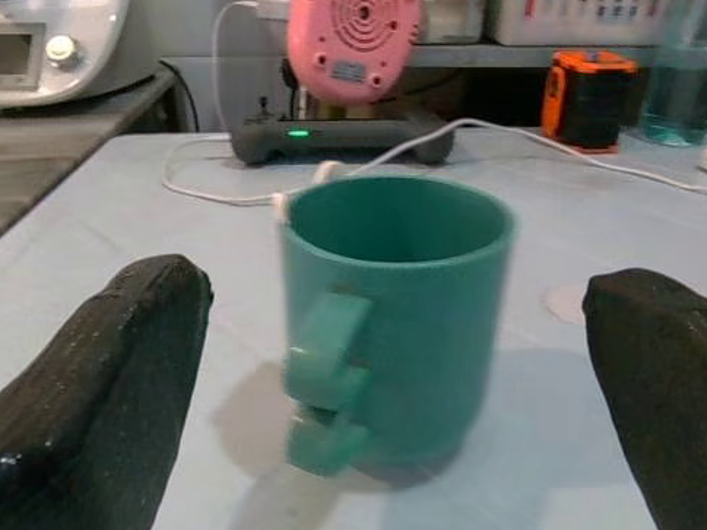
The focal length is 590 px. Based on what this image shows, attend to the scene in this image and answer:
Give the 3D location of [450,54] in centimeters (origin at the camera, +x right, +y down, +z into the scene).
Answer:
(10.1, -22.0, 62.1)

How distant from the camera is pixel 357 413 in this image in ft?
0.613

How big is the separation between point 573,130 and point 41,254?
0.463 m

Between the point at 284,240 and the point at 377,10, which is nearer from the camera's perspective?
the point at 284,240

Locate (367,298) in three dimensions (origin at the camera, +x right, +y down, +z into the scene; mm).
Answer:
(4, 10, 172)

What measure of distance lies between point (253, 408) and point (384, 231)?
93mm

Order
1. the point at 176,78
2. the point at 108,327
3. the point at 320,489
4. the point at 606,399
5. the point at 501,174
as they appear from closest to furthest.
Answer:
the point at 108,327 → the point at 606,399 → the point at 320,489 → the point at 501,174 → the point at 176,78

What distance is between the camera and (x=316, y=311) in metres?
0.173

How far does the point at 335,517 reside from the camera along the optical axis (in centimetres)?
20.1

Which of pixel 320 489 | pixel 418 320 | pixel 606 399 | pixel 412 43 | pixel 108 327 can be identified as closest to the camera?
pixel 108 327

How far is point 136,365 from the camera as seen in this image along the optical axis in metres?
0.070

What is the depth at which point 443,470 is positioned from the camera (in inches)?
8.63

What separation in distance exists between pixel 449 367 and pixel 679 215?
0.339 meters

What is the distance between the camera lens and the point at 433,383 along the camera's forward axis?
0.184 m

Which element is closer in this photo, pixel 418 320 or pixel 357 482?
pixel 418 320

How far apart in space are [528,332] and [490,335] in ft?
0.378

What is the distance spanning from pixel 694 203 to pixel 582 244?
134 mm

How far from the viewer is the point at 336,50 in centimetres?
55.1

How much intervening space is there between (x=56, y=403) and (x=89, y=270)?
331 millimetres

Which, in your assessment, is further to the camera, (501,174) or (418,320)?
(501,174)

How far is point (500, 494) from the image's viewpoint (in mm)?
210

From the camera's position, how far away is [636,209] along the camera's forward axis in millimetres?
449

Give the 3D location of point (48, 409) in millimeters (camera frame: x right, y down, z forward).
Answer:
(-31, 15, 59)
